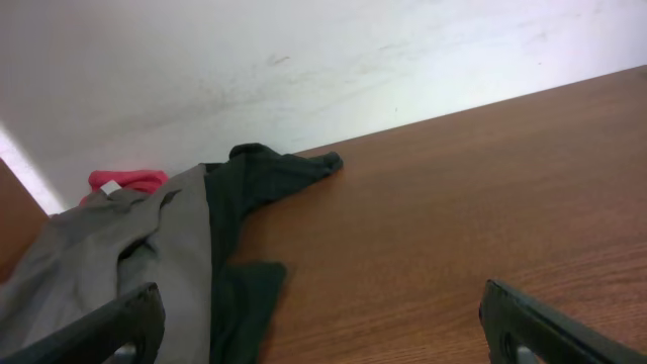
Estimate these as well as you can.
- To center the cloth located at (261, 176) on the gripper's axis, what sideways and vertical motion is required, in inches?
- 3.5 in to the left, then 4.9 in down
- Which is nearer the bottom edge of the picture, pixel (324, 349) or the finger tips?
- pixel (324, 349)
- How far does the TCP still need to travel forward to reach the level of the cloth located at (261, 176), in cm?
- ~35.1 cm
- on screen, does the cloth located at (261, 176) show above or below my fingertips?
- above
